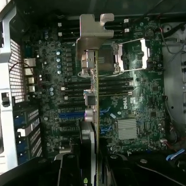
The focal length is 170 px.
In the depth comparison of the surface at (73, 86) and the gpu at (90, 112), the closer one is the gpu at (90, 112).
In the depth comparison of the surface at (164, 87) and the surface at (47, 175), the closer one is the surface at (47, 175).
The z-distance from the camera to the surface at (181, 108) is 420 mm.
